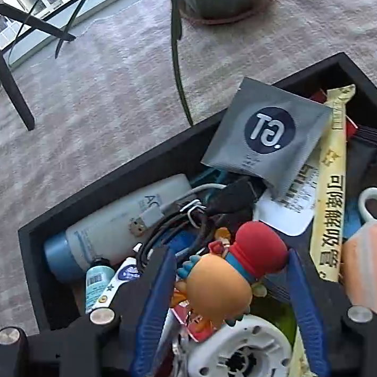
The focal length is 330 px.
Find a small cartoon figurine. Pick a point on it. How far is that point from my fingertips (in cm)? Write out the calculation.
Where the fingertips would meet: at (233, 258), depth ~ 12.9 cm
Small cartoon figurine: at (230, 282), depth ~ 10.5 cm
Ahead = object depth - fingertip depth = 10.5 - 12.9 = -2.4 cm
Right of the fingertips ~ -0.1 cm
Down from the fingertips ~ 0.2 cm
Distance = sqrt(ahead**2 + right**2 + down**2) = sqrt((-2.4)**2 + (-0.1)**2 + 0.2**2) = 2.4 cm
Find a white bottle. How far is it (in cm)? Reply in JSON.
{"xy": [118, 224], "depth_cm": 24.0}
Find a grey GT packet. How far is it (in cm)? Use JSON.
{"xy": [267, 133], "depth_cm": 22.6}
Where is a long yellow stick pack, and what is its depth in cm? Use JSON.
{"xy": [328, 197], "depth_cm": 19.1}
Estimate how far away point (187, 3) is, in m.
0.349
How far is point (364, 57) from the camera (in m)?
0.295
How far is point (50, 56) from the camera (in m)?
0.405
